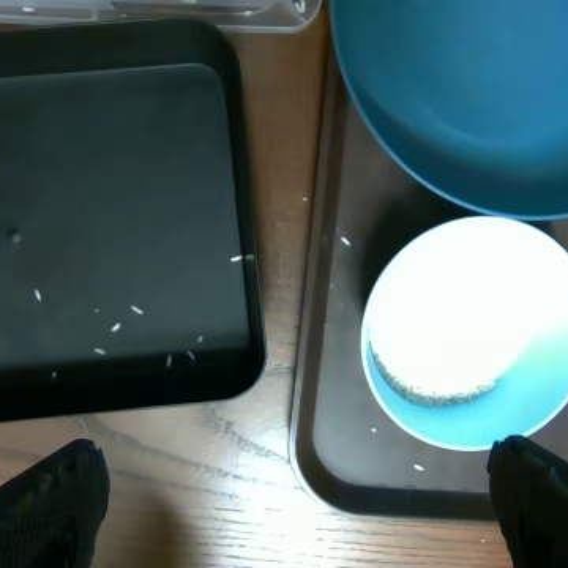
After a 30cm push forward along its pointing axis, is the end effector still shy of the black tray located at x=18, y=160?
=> No
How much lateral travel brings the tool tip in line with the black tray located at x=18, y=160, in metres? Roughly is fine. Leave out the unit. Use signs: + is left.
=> 0.15
